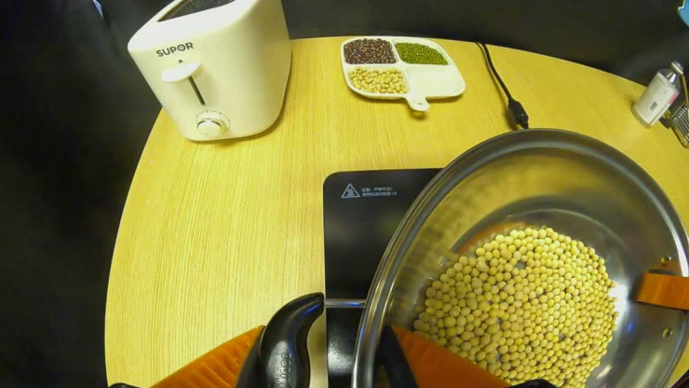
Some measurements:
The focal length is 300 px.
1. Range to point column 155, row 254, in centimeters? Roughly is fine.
25 centimeters.
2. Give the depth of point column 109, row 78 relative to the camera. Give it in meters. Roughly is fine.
0.43 meters.
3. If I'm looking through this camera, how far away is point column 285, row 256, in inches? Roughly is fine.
10 inches.
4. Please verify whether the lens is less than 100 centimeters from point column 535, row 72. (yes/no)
Yes.
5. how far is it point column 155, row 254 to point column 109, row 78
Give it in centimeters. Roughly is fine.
48 centimeters.
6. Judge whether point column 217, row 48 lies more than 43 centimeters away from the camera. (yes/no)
No.
